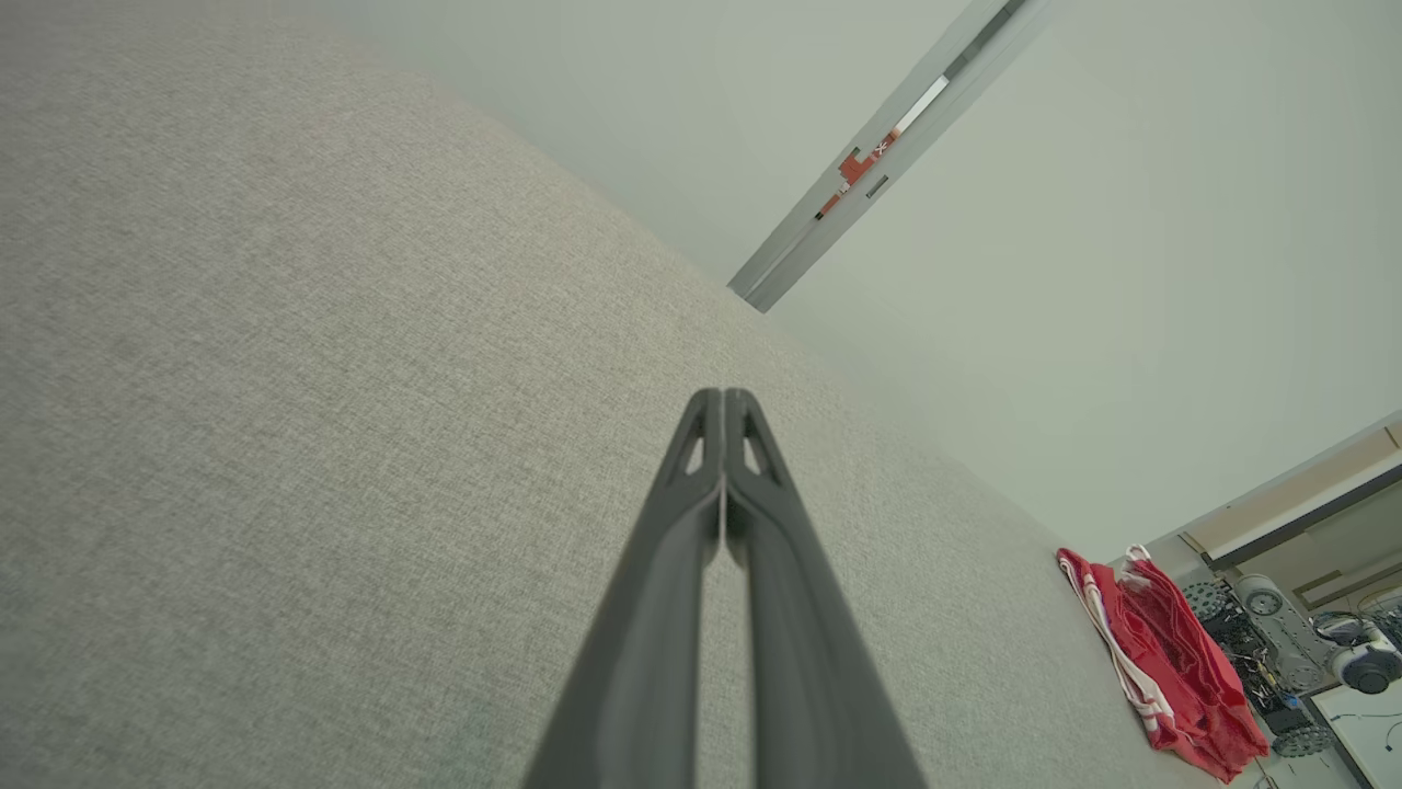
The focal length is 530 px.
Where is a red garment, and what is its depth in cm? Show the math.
Location: (1180, 681)
Edges: (1120, 678), (1206, 634)
Span in the image = √((1206 − 1120)² + (678 − 634)²) = 97 px
True span ≈ 8.4 cm
Depth = focal length × true span ÷ span in the image = 530 × 8.4 ÷ 97 = 45.9 cm
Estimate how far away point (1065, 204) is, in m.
0.702
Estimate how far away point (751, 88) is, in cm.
66.5
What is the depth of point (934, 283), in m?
0.785
